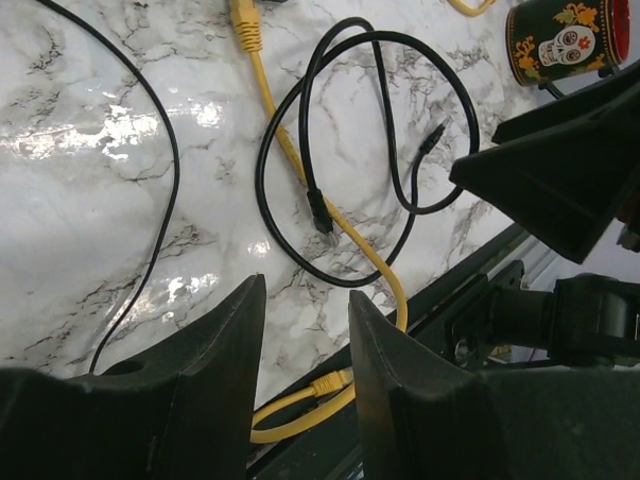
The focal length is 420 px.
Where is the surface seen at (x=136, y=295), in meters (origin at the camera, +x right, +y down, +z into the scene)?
(-0.087, 0.026, 0.197)

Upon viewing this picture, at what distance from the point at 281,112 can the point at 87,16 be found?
108 millimetres

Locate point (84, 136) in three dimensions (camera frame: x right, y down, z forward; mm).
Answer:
(-105, -46, 186)

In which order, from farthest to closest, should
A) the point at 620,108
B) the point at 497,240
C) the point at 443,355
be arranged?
the point at 497,240 → the point at 443,355 → the point at 620,108

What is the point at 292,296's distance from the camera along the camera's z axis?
0.270m

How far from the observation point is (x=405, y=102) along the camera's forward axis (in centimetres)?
36.2

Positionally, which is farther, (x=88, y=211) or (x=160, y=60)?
(x=160, y=60)

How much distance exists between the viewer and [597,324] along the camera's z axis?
36.4cm

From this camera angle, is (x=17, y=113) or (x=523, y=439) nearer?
(x=523, y=439)

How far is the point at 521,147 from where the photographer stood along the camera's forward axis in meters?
0.195

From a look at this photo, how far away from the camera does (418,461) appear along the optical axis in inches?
2.05

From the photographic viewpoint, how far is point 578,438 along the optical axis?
30mm

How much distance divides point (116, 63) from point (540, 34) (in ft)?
1.601

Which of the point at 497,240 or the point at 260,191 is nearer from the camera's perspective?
the point at 260,191

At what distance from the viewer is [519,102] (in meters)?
0.548

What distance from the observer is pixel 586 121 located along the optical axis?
17.0 cm

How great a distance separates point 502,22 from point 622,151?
0.425 metres

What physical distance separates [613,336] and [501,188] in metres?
0.246

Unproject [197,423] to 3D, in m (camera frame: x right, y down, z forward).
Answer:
(-0.020, 0.030, 0.068)

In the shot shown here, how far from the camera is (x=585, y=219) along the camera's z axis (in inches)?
7.36

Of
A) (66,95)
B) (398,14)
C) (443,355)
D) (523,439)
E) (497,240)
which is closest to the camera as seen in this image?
(523,439)

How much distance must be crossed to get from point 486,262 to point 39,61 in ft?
1.457

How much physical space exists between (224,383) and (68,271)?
13.2 centimetres
